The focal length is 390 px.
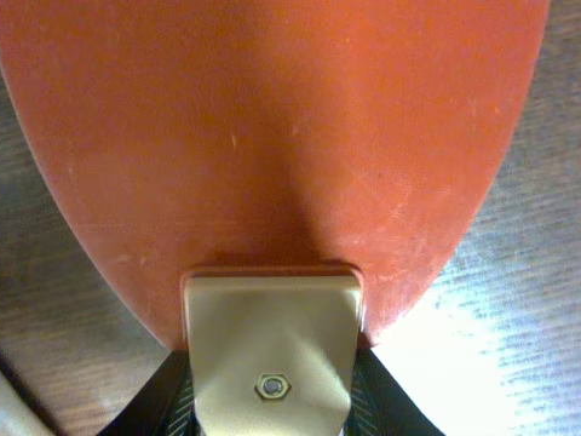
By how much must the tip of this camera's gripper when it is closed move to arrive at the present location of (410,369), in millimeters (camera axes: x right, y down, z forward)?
(37, 6, 11)

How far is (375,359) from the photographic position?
0.268ft

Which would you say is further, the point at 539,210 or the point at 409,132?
the point at 539,210

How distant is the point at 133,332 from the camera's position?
0.311 ft

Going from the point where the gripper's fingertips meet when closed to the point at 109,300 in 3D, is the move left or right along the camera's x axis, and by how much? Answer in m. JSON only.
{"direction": "left", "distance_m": 0.038}

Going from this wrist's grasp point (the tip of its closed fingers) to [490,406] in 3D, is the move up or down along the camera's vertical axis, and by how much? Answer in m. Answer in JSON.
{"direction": "down", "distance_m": 0.018}

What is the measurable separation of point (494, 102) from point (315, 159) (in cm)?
3.6

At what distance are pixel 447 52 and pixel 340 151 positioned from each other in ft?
0.081

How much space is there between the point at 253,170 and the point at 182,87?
0.019 metres

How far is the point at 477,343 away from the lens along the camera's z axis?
4.10 inches

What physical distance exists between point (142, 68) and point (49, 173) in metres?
0.027

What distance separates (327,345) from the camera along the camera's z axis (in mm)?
78

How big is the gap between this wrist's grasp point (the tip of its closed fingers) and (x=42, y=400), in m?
0.062

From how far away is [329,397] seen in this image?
8.1cm

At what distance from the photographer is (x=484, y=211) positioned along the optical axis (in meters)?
0.092

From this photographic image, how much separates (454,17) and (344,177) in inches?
1.28

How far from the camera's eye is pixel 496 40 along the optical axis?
7.1 centimetres

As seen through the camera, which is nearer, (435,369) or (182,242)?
(182,242)

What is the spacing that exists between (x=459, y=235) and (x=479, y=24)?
0.133 ft

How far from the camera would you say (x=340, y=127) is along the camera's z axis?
0.070m

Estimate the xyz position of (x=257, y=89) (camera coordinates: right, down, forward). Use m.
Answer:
(-0.006, -0.022, 0.068)

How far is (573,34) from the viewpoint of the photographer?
0.080 meters

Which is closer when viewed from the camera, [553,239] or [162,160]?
[162,160]

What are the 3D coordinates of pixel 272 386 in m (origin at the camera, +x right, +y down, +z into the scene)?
(-0.004, 0.034, 0.079)

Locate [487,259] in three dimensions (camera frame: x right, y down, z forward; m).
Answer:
(0.047, 0.010, 0.096)
